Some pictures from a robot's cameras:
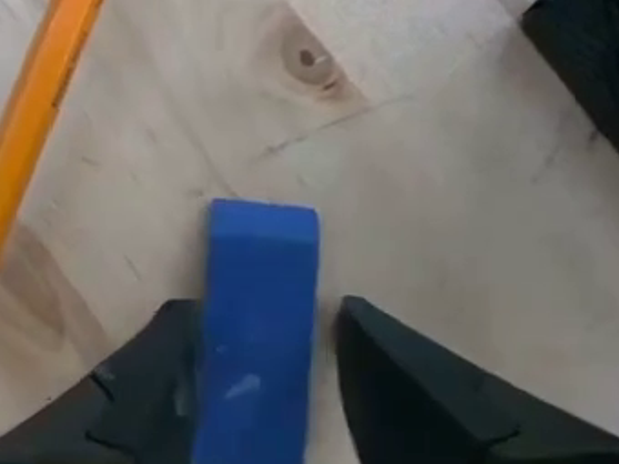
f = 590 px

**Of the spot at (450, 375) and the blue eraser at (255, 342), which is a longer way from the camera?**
blue eraser at (255, 342)

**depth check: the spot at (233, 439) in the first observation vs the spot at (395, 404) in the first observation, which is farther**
spot at (233, 439) in the first observation

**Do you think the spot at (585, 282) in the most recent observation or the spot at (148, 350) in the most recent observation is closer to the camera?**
spot at (148, 350) in the most recent observation

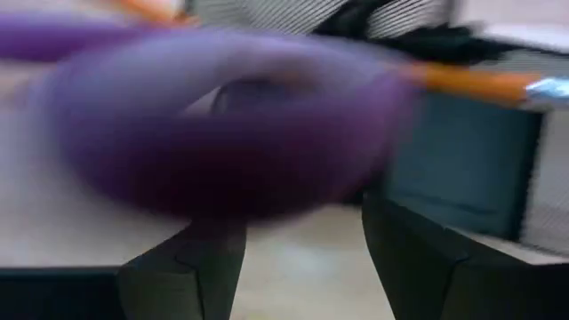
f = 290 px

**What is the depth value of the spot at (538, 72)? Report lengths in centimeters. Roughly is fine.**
20

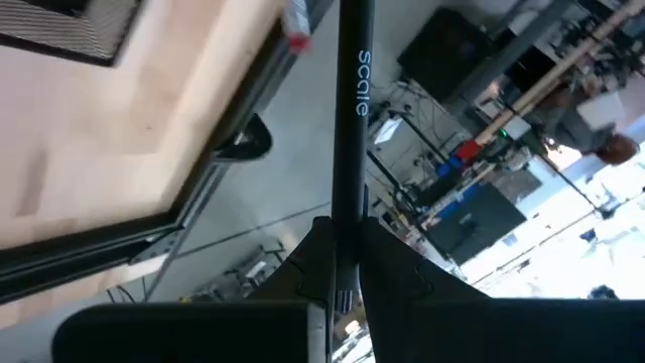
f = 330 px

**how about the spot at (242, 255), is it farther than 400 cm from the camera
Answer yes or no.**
No

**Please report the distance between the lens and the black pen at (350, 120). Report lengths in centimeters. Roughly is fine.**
10

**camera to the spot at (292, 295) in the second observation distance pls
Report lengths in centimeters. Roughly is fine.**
22

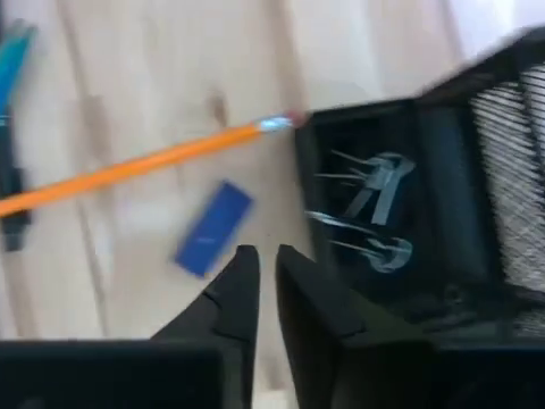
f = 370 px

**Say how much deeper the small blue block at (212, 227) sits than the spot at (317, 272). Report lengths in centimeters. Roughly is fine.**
12

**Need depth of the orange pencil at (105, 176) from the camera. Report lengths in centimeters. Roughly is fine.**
19

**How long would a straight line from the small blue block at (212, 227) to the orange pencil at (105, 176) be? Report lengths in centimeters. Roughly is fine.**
6

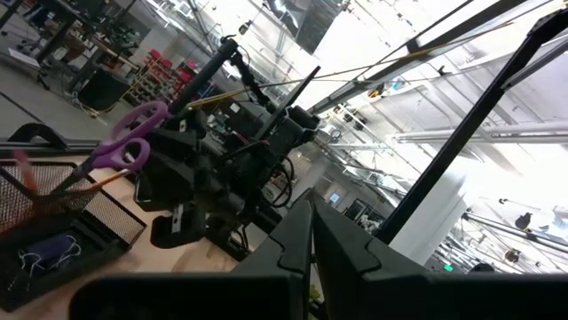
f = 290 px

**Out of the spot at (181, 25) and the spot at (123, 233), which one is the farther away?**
spot at (181, 25)

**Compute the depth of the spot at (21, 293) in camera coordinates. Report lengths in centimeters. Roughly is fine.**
28

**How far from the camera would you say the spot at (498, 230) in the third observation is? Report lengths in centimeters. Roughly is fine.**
271

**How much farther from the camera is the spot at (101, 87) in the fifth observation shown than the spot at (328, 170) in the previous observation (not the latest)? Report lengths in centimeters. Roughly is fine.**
310

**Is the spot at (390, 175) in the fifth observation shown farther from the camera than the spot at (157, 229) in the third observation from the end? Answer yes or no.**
Yes

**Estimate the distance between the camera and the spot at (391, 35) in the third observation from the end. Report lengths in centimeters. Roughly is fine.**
212

